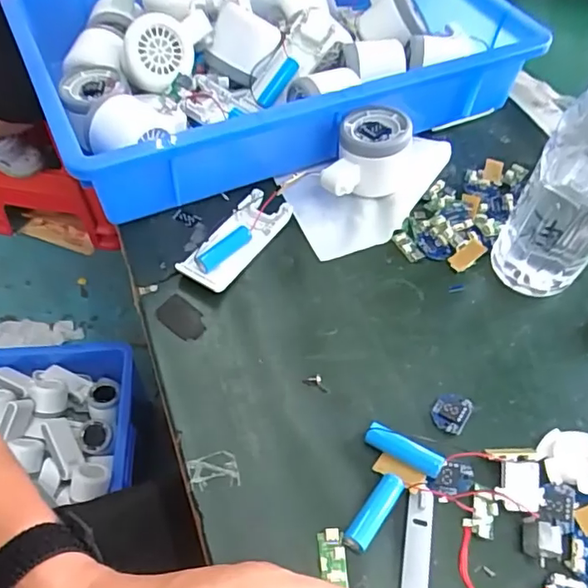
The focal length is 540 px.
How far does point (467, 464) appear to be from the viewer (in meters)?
0.334

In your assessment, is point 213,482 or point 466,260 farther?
point 466,260

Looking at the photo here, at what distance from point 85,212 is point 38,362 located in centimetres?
46.6

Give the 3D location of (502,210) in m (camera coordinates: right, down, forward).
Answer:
(0.178, -0.069, 0.476)

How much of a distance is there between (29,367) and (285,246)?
28.61 inches

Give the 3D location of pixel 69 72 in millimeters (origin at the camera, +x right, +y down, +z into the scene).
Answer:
(-196, -189, 479)

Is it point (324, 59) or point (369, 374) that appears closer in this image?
point (369, 374)

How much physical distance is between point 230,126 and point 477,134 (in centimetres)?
25.8

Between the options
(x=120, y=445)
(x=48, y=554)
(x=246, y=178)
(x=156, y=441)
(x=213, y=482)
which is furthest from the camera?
(x=156, y=441)

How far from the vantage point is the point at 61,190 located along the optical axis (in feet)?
4.119

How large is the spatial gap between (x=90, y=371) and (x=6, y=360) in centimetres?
14.5

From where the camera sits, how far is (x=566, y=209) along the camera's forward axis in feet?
1.167

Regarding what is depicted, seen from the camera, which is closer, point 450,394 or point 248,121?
point 450,394

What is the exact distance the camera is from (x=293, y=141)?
0.456 meters

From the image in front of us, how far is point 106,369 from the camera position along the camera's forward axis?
0.993m

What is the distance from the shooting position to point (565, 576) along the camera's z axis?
0.299 metres

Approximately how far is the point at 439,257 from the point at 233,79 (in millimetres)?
248

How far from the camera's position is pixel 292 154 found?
0.469m

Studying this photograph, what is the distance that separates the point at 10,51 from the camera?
0.819 metres

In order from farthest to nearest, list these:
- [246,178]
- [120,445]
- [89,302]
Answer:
[89,302], [120,445], [246,178]

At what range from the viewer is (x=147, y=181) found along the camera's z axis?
408 mm

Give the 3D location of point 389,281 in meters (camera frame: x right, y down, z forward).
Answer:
(0.074, -0.009, 0.428)

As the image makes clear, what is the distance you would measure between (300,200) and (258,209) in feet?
0.151
